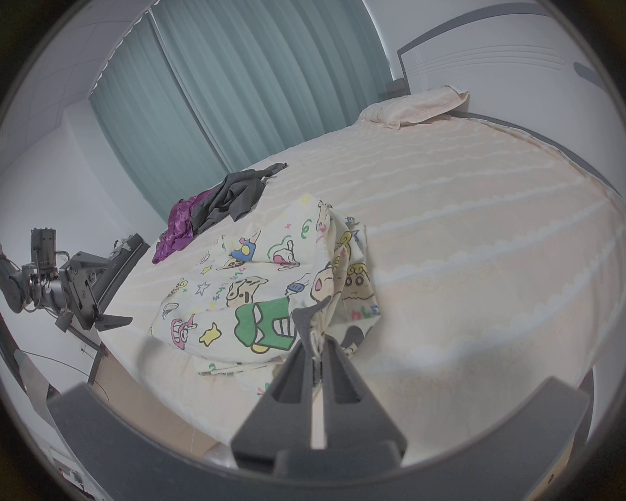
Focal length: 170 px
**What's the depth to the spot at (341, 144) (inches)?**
It's roughly 24.3 inches from the lens.

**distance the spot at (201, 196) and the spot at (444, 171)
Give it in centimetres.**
68.8 centimetres or so.

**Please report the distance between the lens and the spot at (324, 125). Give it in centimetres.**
Approximately 127.8 centimetres.

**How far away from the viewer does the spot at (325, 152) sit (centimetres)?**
I'd estimate 58.9 centimetres.

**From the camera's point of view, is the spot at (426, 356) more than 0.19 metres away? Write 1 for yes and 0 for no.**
0

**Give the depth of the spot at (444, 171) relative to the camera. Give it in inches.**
It's roughly 9.3 inches from the lens.

